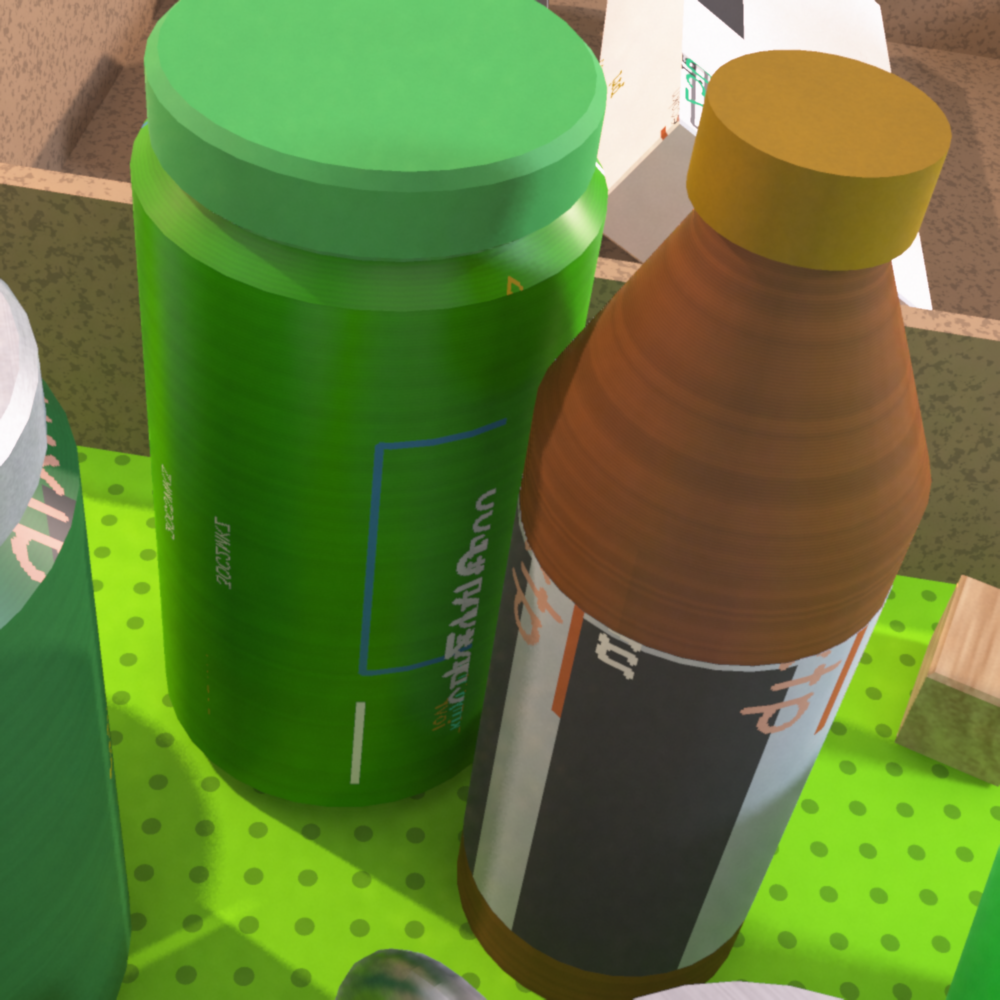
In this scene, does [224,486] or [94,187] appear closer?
[224,486]

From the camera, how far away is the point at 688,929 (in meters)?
0.261

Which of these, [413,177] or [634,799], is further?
[634,799]

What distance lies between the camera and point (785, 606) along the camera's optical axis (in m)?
0.200

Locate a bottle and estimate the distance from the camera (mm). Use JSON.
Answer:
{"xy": [704, 539], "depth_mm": 194}

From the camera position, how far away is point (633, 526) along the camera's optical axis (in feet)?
0.648

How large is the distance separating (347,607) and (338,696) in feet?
0.082

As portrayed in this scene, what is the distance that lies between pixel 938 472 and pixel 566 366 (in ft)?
0.547

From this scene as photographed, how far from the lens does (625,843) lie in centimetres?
24.0

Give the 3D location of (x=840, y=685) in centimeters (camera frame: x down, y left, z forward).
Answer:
(2.8, -5.2, 22.5)

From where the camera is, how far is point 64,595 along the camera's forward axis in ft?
0.630

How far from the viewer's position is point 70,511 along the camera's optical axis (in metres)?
0.191

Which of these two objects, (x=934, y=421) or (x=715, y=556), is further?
(x=934, y=421)

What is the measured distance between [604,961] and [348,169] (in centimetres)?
14.9

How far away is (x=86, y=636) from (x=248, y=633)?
0.204 feet

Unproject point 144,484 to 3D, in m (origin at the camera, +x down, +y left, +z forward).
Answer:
(-0.004, 0.088, 0.366)

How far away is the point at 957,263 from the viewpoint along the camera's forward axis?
0.473m

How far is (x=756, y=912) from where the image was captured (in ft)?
0.981
